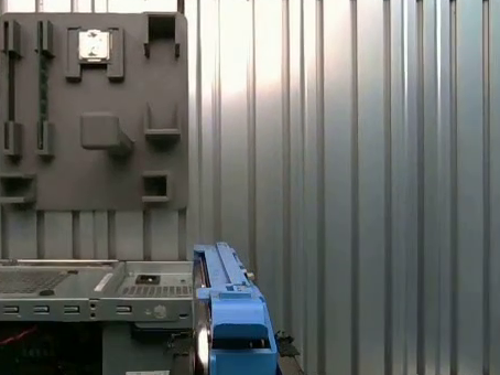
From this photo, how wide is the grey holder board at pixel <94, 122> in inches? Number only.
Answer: 7.9
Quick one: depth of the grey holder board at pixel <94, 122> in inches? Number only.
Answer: 13.5
